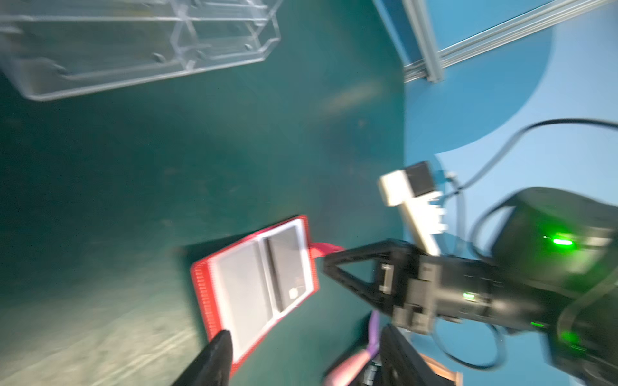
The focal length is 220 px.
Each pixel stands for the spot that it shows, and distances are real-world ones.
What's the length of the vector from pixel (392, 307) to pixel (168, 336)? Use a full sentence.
In the real scene, pixel (392, 307) and pixel (168, 336) are separated by 19.5 cm, point to point.
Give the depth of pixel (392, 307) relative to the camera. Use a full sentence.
Pixel (392, 307) has a depth from the camera of 20.9 cm.
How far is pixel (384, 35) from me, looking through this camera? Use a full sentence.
Pixel (384, 35) sits 51.6 cm from the camera.
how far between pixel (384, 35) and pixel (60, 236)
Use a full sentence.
Measured in 3D, the distance from pixel (384, 35) to pixel (60, 236) is 64.5 cm.
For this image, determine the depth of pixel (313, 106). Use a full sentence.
The image puts pixel (313, 106) at a depth of 30.4 cm.
